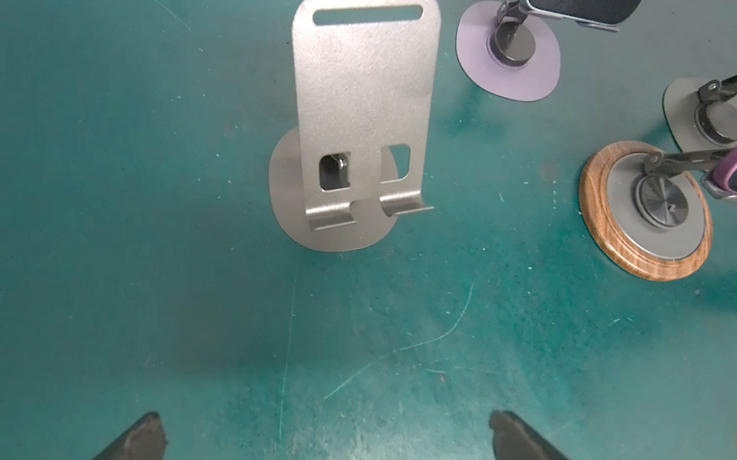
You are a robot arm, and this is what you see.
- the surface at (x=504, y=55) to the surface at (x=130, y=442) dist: 0.30 m
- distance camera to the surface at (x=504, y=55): 0.27 m
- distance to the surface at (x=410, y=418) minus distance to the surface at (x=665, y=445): -0.03 m
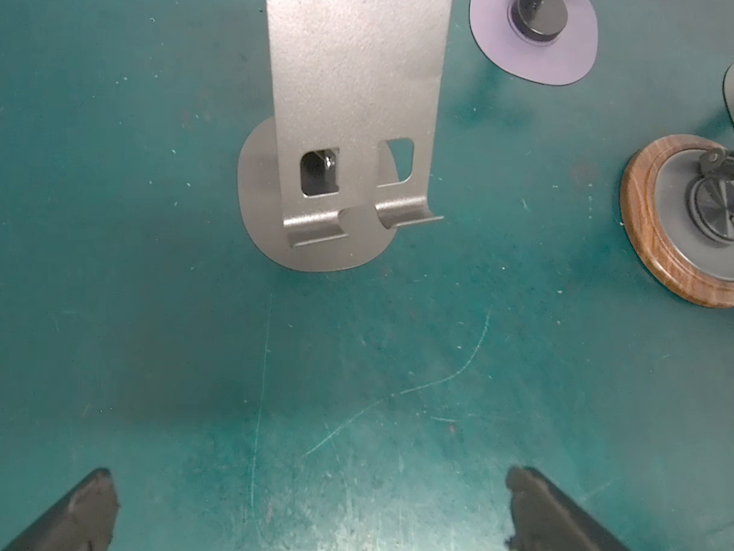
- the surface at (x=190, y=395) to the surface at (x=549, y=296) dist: 0.18 m
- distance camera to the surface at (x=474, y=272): 0.22 m
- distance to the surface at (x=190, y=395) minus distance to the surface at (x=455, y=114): -0.07 m
